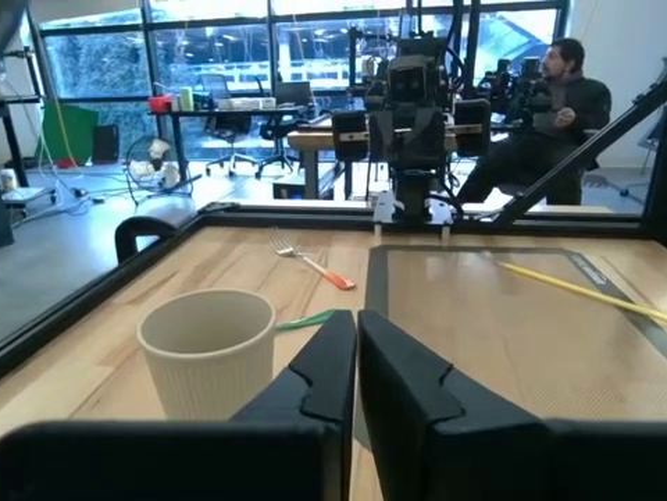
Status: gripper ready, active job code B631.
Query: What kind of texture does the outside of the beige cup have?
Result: The outside of the beige cup has vertical ridges running down it.
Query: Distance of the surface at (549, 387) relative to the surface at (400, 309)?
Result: 17.2 centimetres
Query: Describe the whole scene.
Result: A black gripper reaches over a light wooden tabletop holding a beige cup, a fork with an orange handle, a green-handled item, a mat and a long yellow stick. Behind the table is a room with large windows, desks, chairs and robotic equipment. A person in dark clothes is sitting on the right.
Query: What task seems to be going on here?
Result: Picking up or sorting tabletop items
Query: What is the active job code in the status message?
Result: The active job code is B631.
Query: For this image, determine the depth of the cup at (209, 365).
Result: 24.4 centimetres
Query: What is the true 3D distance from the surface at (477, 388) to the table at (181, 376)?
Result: 21.2 centimetres
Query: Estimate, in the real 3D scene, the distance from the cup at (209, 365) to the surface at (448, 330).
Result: 28.4 centimetres
